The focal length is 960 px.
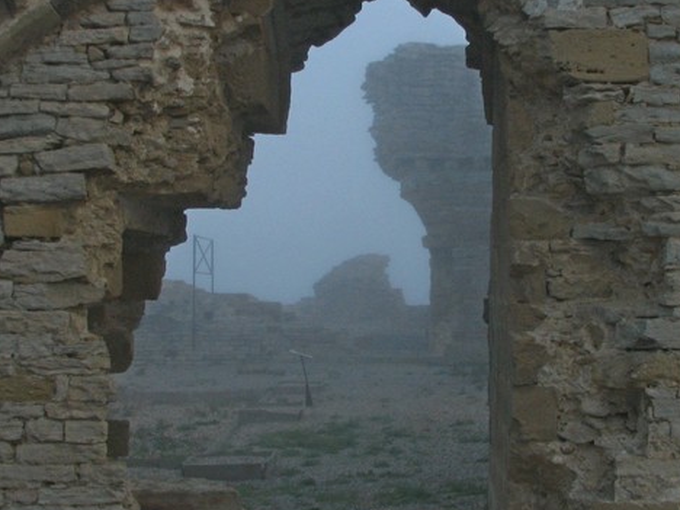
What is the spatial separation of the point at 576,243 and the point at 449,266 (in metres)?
18.3

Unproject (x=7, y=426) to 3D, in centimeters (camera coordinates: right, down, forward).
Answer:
(-173, 89, 507)

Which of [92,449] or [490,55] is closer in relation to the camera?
[92,449]

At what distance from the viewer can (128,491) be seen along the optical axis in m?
5.14

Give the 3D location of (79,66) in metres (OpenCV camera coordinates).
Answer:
(-1.43, -1.04, 5.28)

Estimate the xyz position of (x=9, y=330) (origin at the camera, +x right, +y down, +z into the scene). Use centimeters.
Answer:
(-174, 40, 511)

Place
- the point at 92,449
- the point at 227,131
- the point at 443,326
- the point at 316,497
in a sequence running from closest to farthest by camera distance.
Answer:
the point at 92,449 < the point at 227,131 < the point at 316,497 < the point at 443,326

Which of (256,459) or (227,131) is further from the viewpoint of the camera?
(256,459)

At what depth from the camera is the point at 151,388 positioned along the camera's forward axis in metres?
18.1

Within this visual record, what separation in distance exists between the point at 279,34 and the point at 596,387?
10.6ft

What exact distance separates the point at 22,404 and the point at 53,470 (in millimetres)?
378

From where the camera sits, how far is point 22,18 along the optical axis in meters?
5.24

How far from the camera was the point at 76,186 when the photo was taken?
17.0 ft

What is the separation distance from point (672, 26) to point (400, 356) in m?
19.3

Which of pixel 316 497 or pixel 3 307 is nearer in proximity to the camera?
pixel 3 307

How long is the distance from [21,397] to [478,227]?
19.3 metres

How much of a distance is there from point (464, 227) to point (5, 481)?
1940 centimetres

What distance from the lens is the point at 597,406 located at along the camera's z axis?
17.0 ft

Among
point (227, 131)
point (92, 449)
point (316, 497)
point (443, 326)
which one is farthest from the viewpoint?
point (443, 326)

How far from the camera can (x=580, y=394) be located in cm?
524

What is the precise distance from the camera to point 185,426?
1370cm

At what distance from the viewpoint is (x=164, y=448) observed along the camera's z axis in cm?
1179

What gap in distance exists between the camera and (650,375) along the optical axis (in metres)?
4.93
